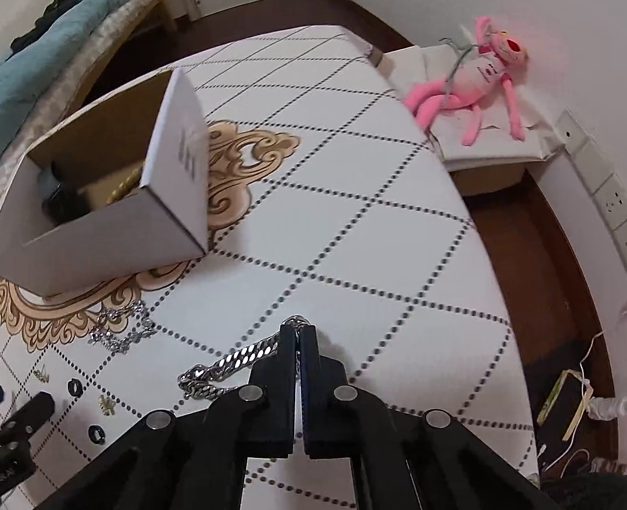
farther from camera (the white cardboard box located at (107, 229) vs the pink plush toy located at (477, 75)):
The pink plush toy
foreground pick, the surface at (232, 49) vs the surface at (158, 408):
The surface at (158, 408)
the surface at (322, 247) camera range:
17.0 cm
